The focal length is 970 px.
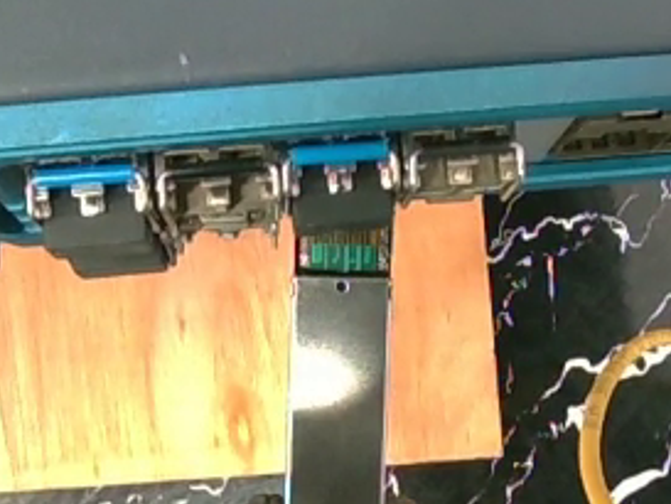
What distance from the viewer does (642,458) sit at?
0.40 m

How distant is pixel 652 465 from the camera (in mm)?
401

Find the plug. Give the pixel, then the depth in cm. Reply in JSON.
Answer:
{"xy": [337, 394], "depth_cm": 12.5}

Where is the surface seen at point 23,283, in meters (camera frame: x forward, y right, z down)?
(0.415, -0.133, 0.014)

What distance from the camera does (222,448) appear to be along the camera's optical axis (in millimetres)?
398

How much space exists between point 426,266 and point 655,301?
0.10m

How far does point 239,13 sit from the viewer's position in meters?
0.11

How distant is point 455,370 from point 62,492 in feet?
0.58

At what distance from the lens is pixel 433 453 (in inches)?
15.51

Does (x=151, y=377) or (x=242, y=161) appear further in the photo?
(x=151, y=377)

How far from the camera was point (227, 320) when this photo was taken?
408mm

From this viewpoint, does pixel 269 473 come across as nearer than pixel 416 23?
No

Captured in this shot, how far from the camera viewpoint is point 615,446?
1.326 feet

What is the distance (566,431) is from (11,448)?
23.7 centimetres

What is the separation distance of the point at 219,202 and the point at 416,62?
27 mm

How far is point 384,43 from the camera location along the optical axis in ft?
0.35

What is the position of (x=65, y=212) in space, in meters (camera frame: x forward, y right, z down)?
(0.113, -0.031, -0.004)

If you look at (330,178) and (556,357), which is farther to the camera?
(556,357)
